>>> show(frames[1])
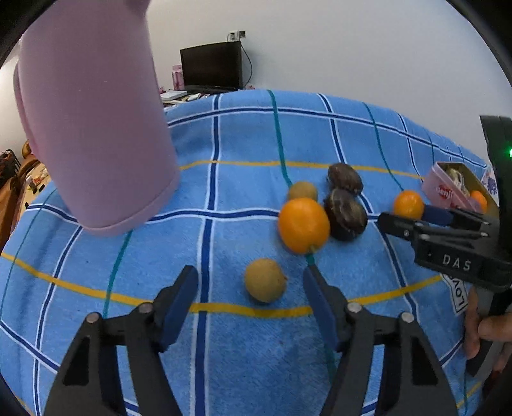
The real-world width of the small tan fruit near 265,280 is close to 2.4 centimetres.
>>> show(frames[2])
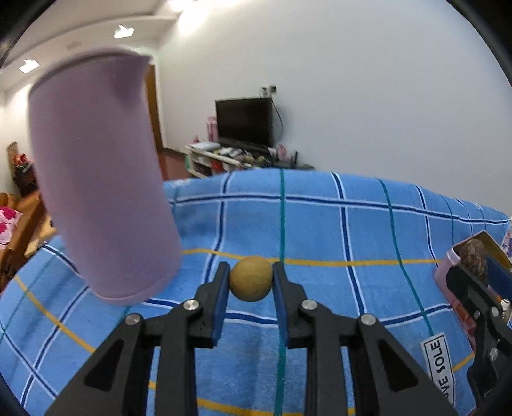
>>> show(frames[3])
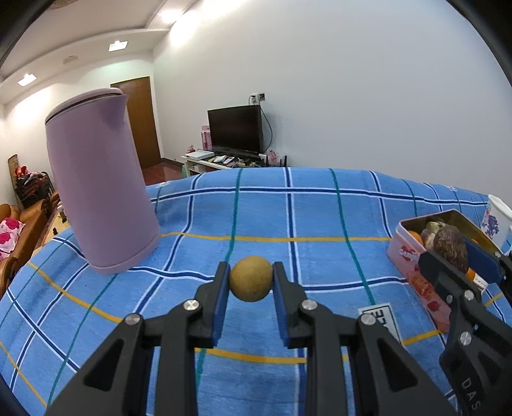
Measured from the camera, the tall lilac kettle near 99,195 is 17.7 centimetres away.
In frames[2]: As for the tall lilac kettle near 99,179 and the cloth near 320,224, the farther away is the cloth.
